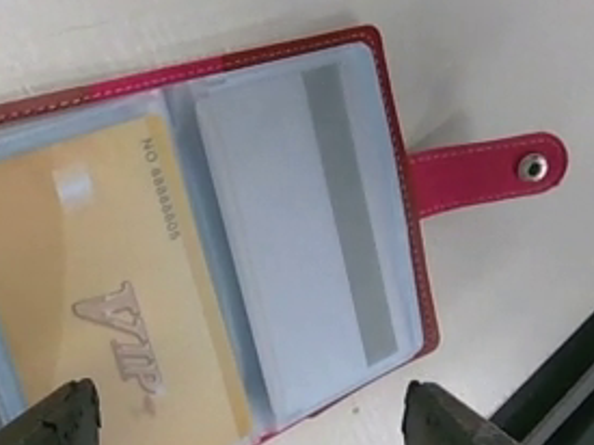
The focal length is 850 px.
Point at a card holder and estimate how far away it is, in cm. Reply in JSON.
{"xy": [299, 191], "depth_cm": 22.7}
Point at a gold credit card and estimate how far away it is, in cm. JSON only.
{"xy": [83, 236], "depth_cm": 18.9}
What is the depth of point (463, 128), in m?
0.286
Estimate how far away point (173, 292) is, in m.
0.205
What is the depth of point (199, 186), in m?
0.208
